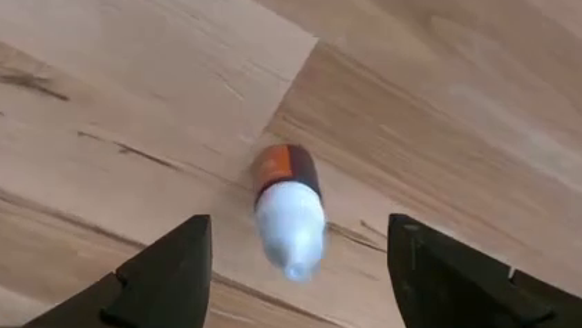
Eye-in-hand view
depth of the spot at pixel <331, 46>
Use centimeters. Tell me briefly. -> The spot at pixel <331, 46> sits 12.7 cm from the camera.
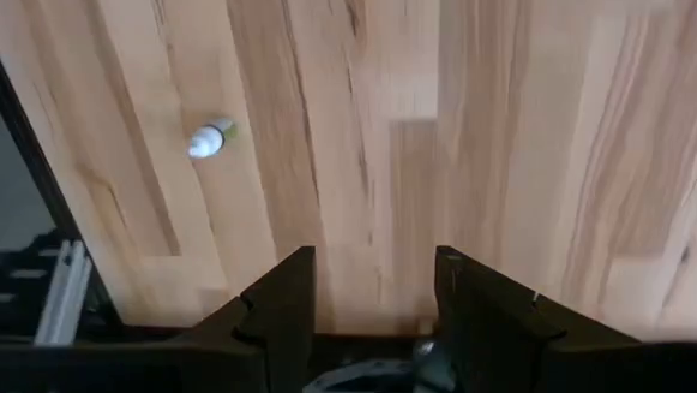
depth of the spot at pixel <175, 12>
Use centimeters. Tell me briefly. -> The spot at pixel <175, 12> sits 26.2 cm from the camera.
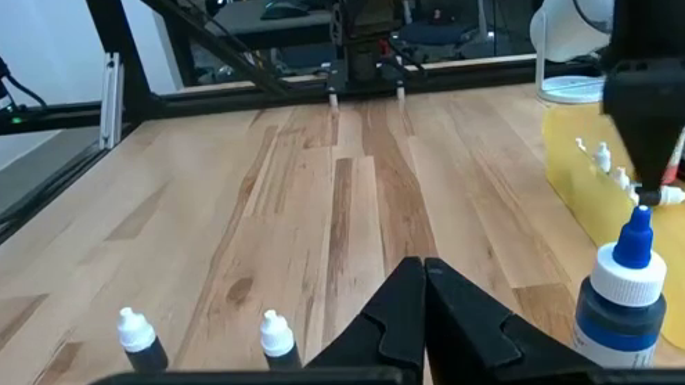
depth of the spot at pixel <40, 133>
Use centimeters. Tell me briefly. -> The spot at pixel <40, 133> sits 77.8 cm from the camera.
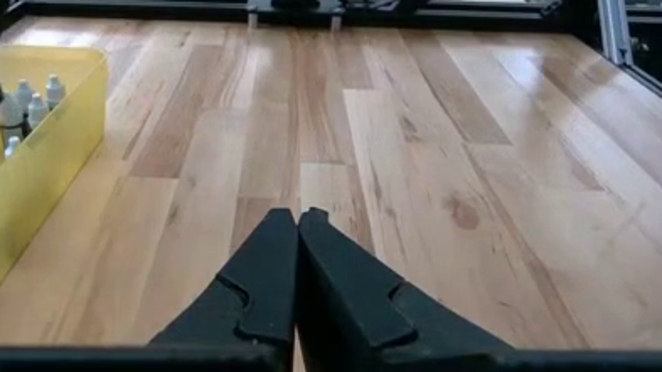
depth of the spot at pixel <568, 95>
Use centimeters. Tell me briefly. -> The spot at pixel <568, 95> sits 59.0 cm from the camera.
